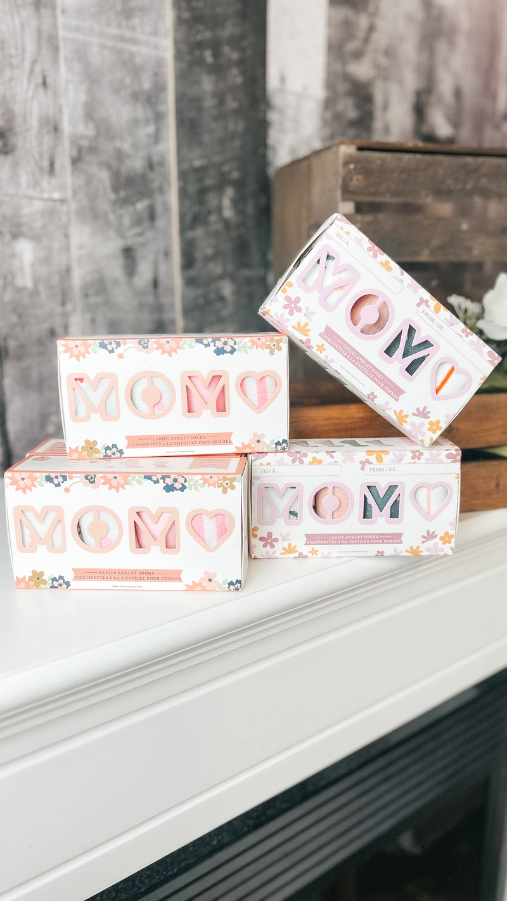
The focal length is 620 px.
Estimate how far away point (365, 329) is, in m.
0.632
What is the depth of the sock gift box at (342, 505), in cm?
66.0
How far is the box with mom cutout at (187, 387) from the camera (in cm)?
62.2
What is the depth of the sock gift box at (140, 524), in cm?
59.8
